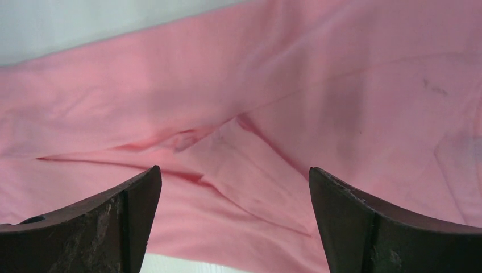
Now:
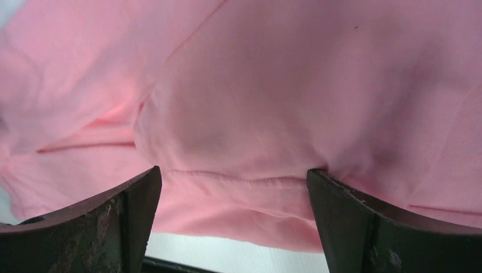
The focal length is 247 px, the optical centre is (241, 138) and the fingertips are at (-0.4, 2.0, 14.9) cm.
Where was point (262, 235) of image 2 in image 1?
[260, 264]
